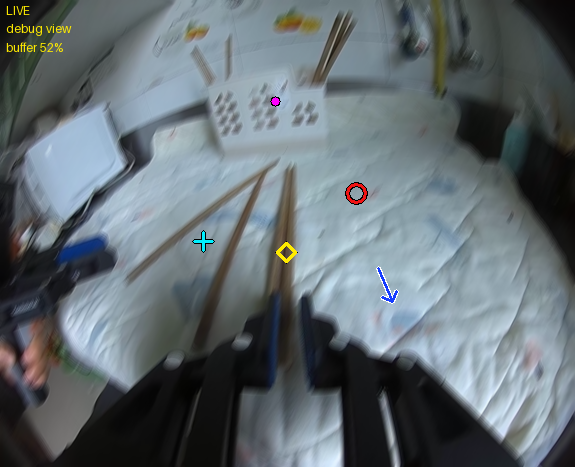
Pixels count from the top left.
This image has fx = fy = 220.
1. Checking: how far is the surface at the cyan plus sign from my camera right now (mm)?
Depth: 198 millimeters.
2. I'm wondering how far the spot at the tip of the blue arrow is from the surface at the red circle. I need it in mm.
Roughly 129 millimeters.
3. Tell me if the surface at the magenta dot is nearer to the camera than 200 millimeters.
No
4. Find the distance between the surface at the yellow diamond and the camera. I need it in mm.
About 167 millimeters.
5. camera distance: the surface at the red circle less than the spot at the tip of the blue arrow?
No
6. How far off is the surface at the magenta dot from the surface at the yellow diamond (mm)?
The distance is about 250 millimeters.
